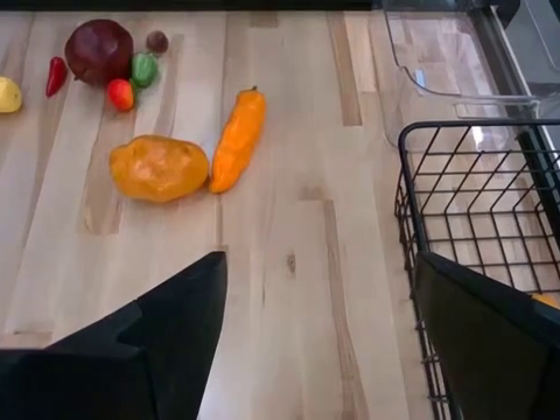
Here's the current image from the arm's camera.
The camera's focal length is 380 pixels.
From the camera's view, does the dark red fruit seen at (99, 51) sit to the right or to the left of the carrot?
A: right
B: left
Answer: B
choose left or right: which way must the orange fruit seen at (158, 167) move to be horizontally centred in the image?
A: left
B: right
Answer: B
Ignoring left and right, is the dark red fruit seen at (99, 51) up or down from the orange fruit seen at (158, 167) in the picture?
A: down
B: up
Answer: B
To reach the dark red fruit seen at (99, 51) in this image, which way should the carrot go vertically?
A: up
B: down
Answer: A
